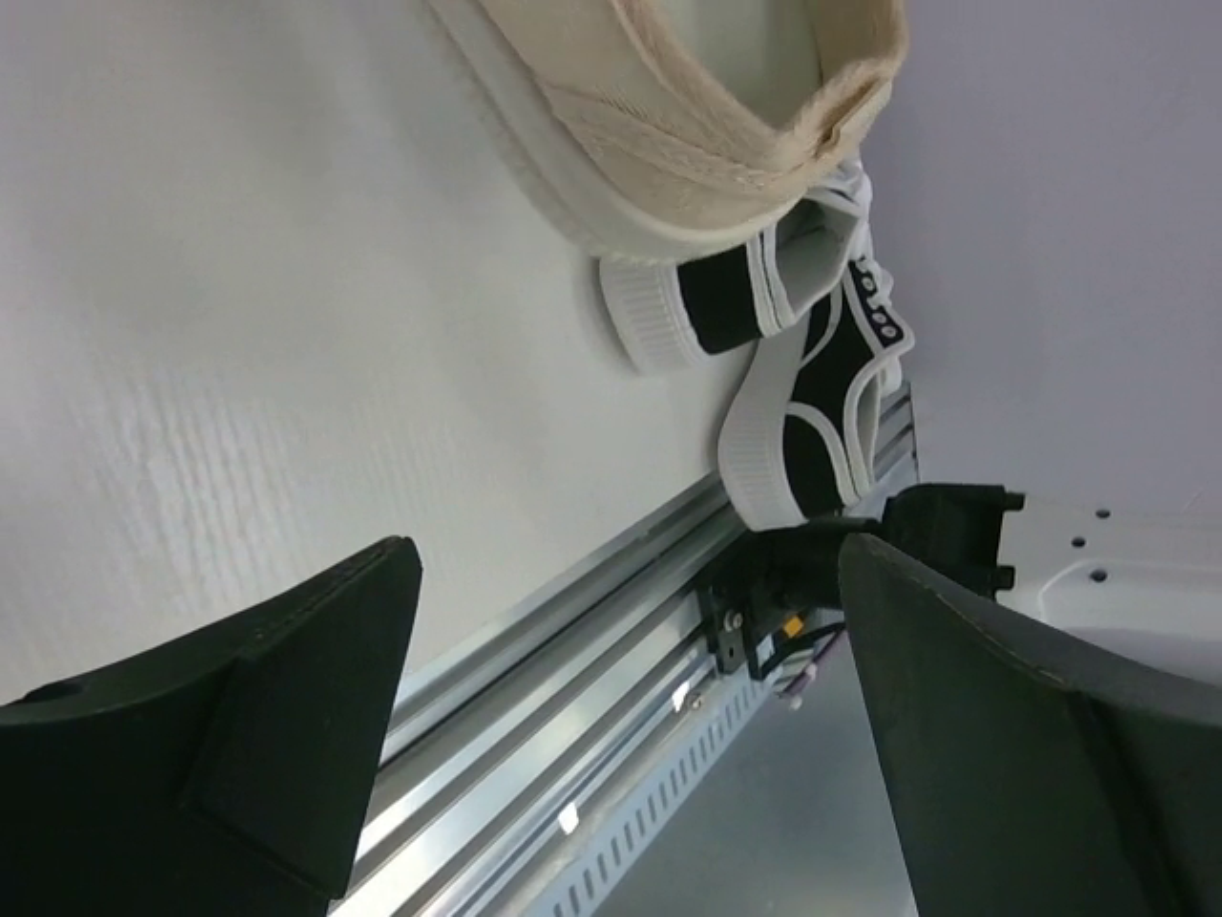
Pushing a blind up over this picture from the bottom, which disappears first: the beige shoe located at (652, 163) or the black-and-white sneaker located at (795, 447)?
the black-and-white sneaker
If each object's y is its pixel distance from the top edge of the image, which is farther from zero, the beige shoe located at (652, 163) or the black-and-white sneaker located at (795, 447)?
the black-and-white sneaker
